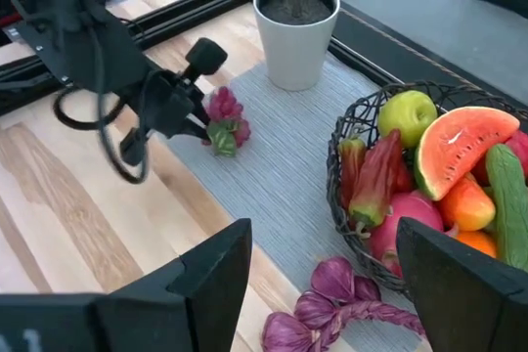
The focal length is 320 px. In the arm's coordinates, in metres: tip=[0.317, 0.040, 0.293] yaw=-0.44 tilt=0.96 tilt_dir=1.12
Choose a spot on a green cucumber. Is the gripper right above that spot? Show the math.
Green cucumber: pixel (517, 231)
Going straight down, the gripper lands at: (303, 336)
Error right in the picture ≈ 0.218 m
Error up in the picture ≈ 0.089 m
Picture right, in the arm's axes = (cos(yaw), sin(yaw)) = (cos(-0.44), sin(-0.44)) = (0.905, -0.426)
Picture up, in the arm's axes = (-sin(yaw), cos(yaw)) = (0.426, 0.905)
Move = error right × picture right + error up × picture up = 0.218 × (0.905, -0.426) + 0.089 × (0.426, 0.905) = (0.235, -0.012) m
Target = tip + move = (0.317, 0.040) + (0.235, -0.012) = (0.552, 0.028) m
Distance to move = √(0.235² + (-0.012)²) = 0.235 m
Lined up (within 0.02 m)? 0.235 ≥ 0.02, so no
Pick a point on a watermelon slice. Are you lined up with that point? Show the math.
Watermelon slice: pixel (473, 127)
Going straight down, the gripper lands at: (303, 336)
Error right in the picture ≈ 0.201 m
Error up in the picture ≈ 0.212 m
Picture right, in the arm's axes = (cos(yaw), sin(yaw)) = (cos(-0.44), sin(-0.44)) = (0.905, -0.426)
Picture up, in the arm's axes = (-sin(yaw), cos(yaw)) = (0.426, 0.905)
Move = error right × picture right + error up × picture up = 0.201 × (0.905, -0.426) + 0.212 × (0.426, 0.905) = (0.272, 0.106) m
Target = tip + move = (0.317, 0.040) + (0.272, 0.106) = (0.589, 0.146) m
Distance to move = √(0.272² + 0.106²) = 0.292 m
Lined up (within 0.02 m)? 0.292 ≥ 0.02, so no
